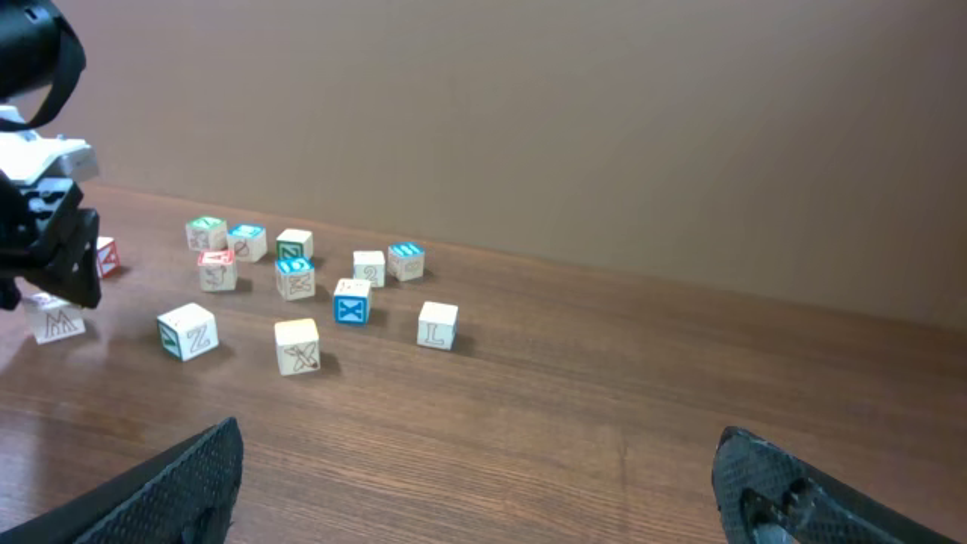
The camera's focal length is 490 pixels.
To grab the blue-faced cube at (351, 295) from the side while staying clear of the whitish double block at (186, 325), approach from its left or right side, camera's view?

Right

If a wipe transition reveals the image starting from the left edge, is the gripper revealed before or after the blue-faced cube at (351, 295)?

After

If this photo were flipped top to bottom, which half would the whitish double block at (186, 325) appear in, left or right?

Left

